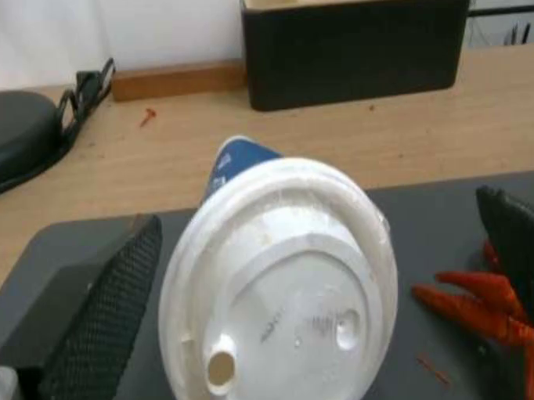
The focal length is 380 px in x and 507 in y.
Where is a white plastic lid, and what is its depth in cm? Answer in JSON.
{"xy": [279, 301], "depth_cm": 12.4}
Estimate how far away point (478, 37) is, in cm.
258.1
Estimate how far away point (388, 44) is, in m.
0.38
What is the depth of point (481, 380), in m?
0.17
